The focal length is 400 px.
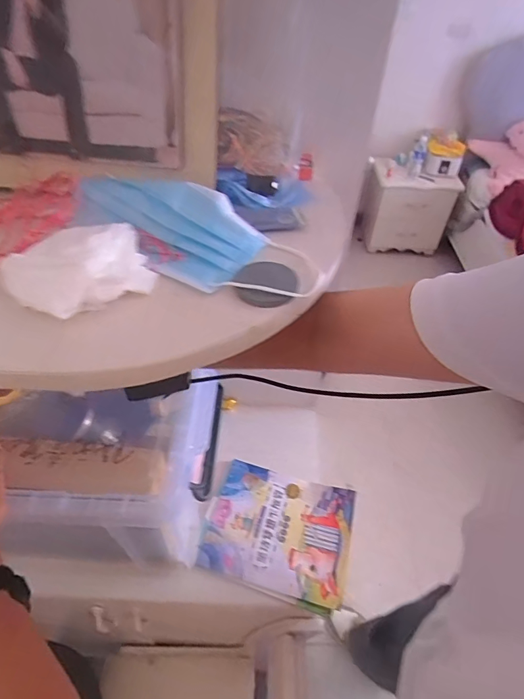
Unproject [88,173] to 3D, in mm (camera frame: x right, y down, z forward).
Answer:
(-156, -158, 362)

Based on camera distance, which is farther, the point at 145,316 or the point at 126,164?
the point at 126,164

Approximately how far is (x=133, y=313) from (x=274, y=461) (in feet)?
3.938

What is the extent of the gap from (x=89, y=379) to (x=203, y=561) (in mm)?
442

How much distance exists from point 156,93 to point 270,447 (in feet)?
3.902

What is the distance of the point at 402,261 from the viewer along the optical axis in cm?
238.8

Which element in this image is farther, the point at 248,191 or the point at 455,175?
the point at 455,175

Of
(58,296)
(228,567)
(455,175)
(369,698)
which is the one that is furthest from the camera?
(455,175)

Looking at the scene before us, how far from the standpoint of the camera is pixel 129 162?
352 mm

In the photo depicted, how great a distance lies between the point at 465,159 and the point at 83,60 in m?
2.283

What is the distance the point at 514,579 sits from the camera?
216 millimetres

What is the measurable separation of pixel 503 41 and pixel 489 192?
62.1 centimetres

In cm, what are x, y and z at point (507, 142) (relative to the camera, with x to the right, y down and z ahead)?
(123.9, -104.6, 203.4)

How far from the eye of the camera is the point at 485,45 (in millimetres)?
1717

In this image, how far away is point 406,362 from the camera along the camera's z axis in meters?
0.301

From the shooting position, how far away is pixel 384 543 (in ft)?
4.205

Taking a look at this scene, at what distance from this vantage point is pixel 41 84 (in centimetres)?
33.4

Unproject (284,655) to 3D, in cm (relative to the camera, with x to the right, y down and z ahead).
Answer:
(3.4, 45.5, 59.9)

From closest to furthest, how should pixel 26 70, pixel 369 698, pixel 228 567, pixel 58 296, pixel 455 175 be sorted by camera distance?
pixel 58 296, pixel 26 70, pixel 228 567, pixel 369 698, pixel 455 175

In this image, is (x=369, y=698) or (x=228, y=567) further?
(x=369, y=698)

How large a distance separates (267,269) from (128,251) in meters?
0.106

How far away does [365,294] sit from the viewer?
0.317m

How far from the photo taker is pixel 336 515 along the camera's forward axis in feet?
2.039
